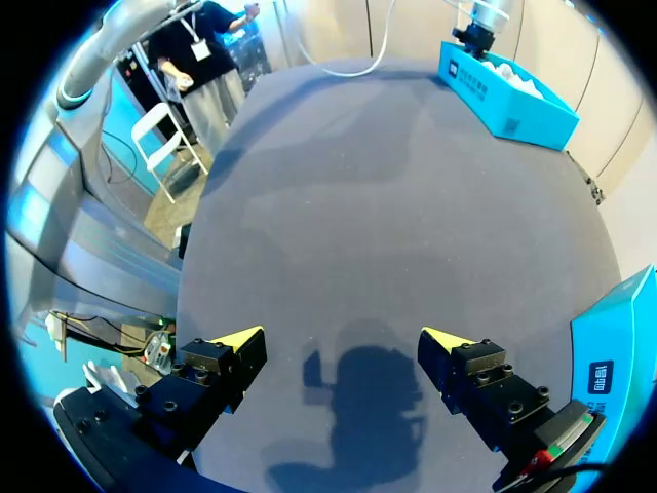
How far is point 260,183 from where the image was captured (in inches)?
13.77

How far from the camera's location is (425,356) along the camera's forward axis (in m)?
0.099

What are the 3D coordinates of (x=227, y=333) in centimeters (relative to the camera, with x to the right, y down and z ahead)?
(-16.0, 11.1, 25.3)

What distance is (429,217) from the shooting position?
286mm

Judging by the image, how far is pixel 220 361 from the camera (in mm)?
66

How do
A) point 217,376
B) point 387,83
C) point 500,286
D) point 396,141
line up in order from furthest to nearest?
point 387,83 → point 396,141 → point 500,286 → point 217,376

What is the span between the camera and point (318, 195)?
1.053 feet

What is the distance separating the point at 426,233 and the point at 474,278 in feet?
0.297

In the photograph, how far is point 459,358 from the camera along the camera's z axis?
65 millimetres

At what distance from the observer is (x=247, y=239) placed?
0.306 meters

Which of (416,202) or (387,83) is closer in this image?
(416,202)

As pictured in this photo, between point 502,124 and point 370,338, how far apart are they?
1.629ft

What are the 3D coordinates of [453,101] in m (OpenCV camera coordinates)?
(0.290, -0.400, 0.412)

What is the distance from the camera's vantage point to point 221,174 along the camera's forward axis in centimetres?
38.0

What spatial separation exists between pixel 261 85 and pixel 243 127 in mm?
320

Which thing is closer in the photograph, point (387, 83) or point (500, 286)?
point (500, 286)

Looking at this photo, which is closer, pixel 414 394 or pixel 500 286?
pixel 414 394

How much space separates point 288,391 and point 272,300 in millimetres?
120

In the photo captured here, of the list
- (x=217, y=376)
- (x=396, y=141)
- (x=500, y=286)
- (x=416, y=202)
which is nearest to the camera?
(x=217, y=376)

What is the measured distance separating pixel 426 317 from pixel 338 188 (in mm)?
223

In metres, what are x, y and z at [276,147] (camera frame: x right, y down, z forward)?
(-0.135, -0.213, 0.386)

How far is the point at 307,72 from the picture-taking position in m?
0.567

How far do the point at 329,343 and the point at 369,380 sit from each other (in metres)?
0.065
